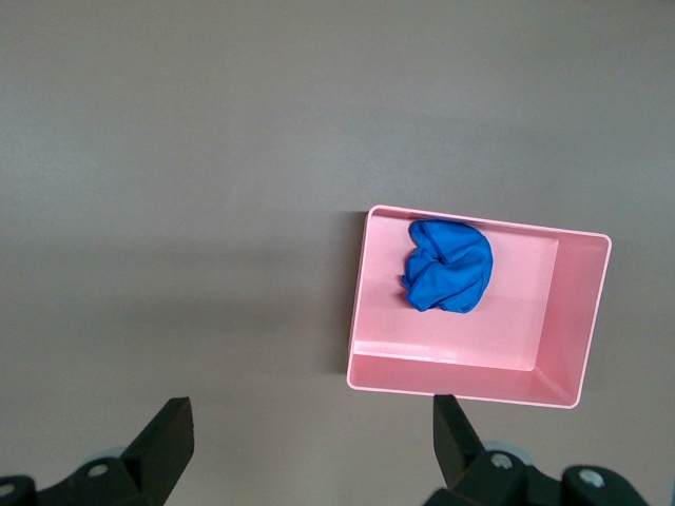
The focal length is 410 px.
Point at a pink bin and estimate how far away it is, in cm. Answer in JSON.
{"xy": [517, 350], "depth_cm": 64.8}
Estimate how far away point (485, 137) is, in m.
0.60
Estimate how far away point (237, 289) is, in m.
0.61
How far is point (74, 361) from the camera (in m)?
0.61
